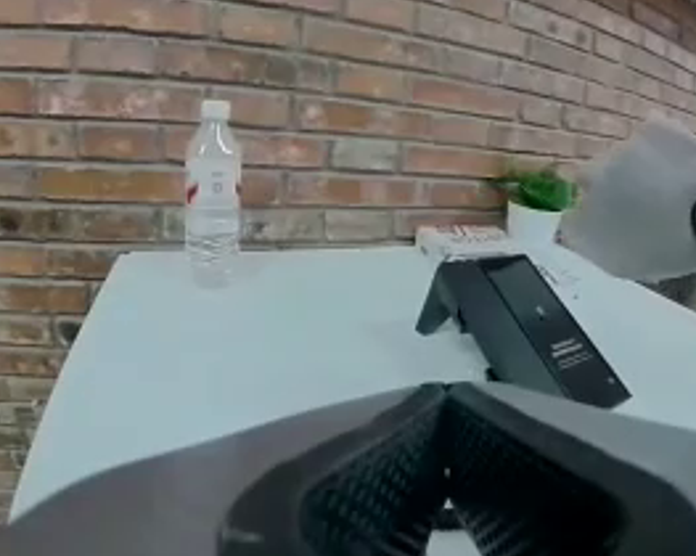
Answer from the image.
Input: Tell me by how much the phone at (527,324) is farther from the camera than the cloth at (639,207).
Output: around 16.7 cm
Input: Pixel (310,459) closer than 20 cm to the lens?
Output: yes
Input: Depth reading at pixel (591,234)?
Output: around 21.6 cm
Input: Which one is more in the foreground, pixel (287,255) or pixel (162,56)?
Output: pixel (162,56)
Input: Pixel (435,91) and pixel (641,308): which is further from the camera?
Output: pixel (435,91)
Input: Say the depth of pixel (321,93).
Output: around 56.7 cm
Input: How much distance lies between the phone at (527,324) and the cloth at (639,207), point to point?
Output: around 18.7 cm
